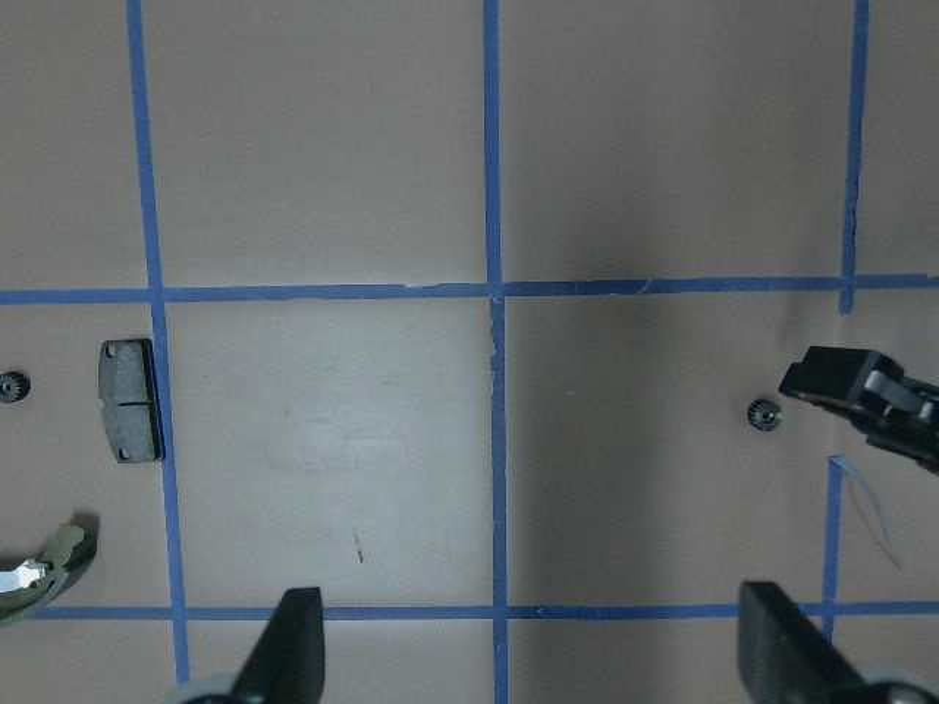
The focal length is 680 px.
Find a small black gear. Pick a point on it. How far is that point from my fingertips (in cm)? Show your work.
Where the fingertips would meet: at (526, 598), depth ≈ 16.0 cm
Small black gear: at (765, 414), depth ≈ 47.7 cm
Ahead = object depth - fingertip depth = 47.7 - 16.0 = 31.7 cm
Right of the fingertips ≈ 19.2 cm
Down from the fingertips ≈ -1.6 cm
Distance = √(ahead² + right² + down²) = √(31.7² + 19.2² + (-1.6)²) = 37.1 cm
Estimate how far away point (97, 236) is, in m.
0.477
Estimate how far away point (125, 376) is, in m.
0.479
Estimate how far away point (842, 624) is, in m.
0.500
